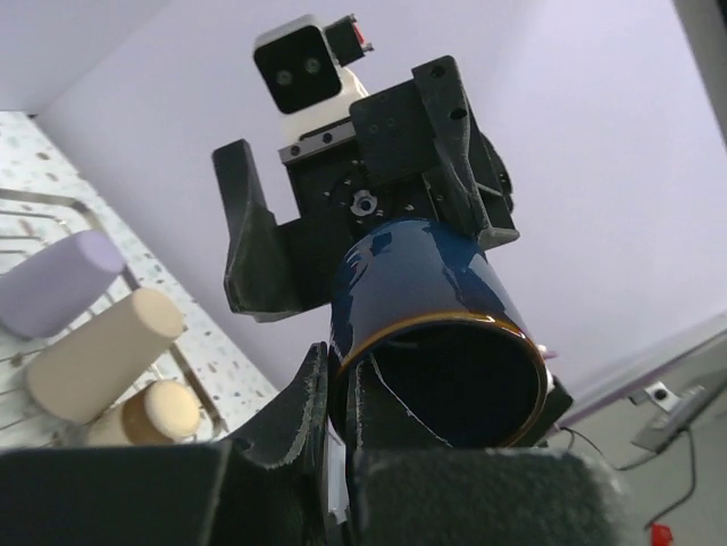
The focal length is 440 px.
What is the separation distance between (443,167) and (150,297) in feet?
1.18

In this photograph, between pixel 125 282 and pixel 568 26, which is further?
pixel 568 26

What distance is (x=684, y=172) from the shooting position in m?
0.77

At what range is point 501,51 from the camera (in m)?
0.69

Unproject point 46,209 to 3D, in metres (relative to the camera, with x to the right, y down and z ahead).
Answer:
(-0.444, -0.091, 0.599)

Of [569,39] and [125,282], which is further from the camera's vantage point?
[569,39]

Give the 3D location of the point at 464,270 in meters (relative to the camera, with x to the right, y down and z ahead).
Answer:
(0.029, -0.002, 0.136)

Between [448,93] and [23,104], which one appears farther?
[23,104]

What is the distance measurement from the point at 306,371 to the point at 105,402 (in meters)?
0.41

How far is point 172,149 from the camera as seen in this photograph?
0.75 metres

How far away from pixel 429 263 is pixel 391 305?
23 mm

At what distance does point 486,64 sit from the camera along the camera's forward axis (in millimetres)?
701

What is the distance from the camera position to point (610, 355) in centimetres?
89.5

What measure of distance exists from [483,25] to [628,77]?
0.832ft

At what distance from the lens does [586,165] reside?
0.76 metres

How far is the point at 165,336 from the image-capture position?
0.42 meters

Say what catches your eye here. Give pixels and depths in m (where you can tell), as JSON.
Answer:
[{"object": "dark blue cup", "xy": [437, 330]}, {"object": "lavender cup", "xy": [56, 284], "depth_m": 0.420}, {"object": "beige tumbler", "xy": [101, 352], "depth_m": 0.406}]

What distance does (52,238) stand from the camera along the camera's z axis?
579mm
